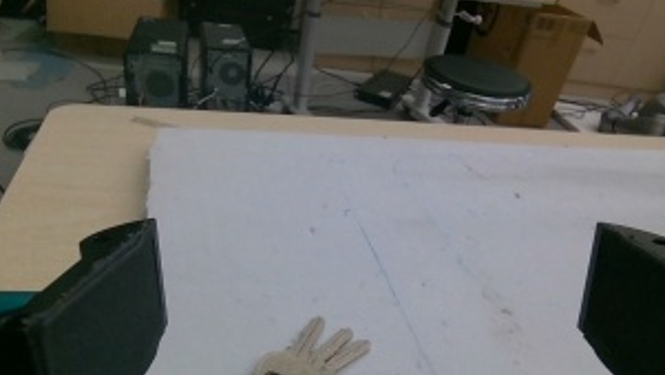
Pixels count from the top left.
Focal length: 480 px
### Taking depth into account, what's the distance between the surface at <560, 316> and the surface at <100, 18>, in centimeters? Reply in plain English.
Going straight from the surface at <560, 316> to the surface at <100, 18> covers 239.2 cm.

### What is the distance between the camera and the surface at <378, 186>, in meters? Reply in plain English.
Seen from the camera, the surface at <378, 186> lies at a depth of 0.357 m.

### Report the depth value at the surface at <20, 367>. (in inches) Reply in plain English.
The surface at <20, 367> is at a depth of 2.2 in.

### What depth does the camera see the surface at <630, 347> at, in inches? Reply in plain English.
The range from the camera to the surface at <630, 347> is 3.2 in.

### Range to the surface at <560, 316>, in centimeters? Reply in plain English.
The surface at <560, 316> has a depth from the camera of 26.8 cm.

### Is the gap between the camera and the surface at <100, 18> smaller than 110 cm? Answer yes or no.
No

